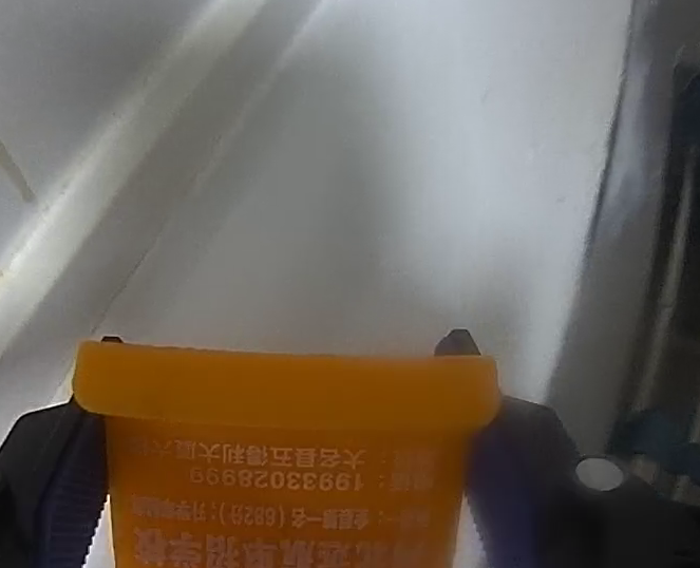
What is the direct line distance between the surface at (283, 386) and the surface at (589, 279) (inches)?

Around 5.6 inches, point to point.

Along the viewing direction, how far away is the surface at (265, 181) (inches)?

Estimated at 8.2 inches.

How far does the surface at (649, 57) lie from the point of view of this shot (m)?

0.248 metres from the camera.

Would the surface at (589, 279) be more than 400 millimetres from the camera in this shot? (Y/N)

N.

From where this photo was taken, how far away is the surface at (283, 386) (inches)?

Close to 3.7 inches.

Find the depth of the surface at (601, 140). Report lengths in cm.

It's about 22.6 centimetres away.

